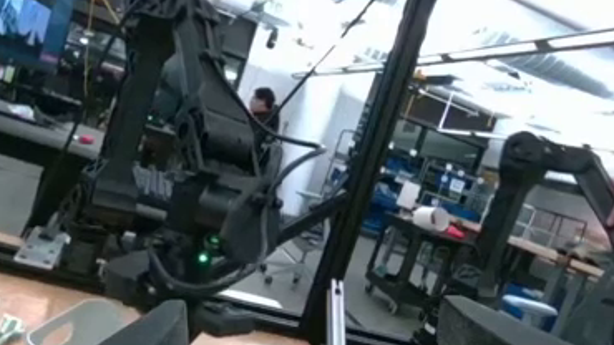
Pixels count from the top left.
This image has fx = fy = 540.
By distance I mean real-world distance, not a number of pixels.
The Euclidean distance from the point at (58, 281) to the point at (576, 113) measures 5.437 meters.
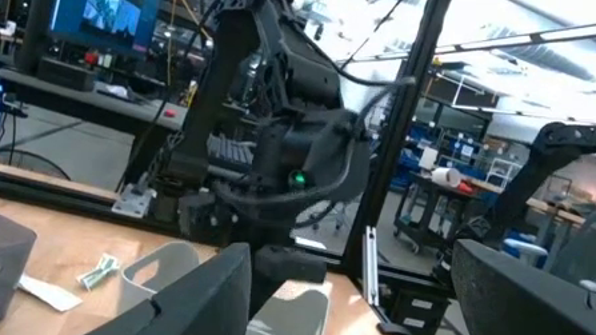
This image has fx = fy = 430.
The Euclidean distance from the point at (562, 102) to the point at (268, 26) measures 5.429 meters.
